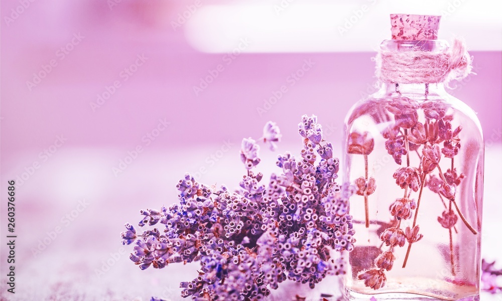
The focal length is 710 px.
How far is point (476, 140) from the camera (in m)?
0.26
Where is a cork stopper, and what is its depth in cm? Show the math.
Pixel: (414, 26)
Edges: (390, 26), (438, 27)
Span in pixels = √((438 − 390)² + (27 − 26)²) = 48 px
Actual span ≈ 1.8 cm
Depth = focal length × actual span ÷ span in pixels = 710 × 1.8 ÷ 48 = 26.6 cm
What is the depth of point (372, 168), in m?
0.26
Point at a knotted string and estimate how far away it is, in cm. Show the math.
Pixel: (423, 65)
Edges: (376, 68), (471, 62)
Span in pixels = √((471 − 376)² + (68 − 62)²) = 95 px
Actual span ≈ 3.5 cm
Depth = focal length × actual span ÷ span in pixels = 710 × 3.5 ÷ 95 = 26.2 cm
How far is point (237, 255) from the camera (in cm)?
24.8
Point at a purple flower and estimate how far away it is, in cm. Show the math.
Pixel: (249, 153)
Edges: (248, 138), (250, 168)
Span in pixels = √((250 − 248)² + (168 − 138)²) = 30 px
Actual span ≈ 1.0 cm
Depth = focal length × actual span ÷ span in pixels = 710 × 1.0 ÷ 30 = 23.7 cm
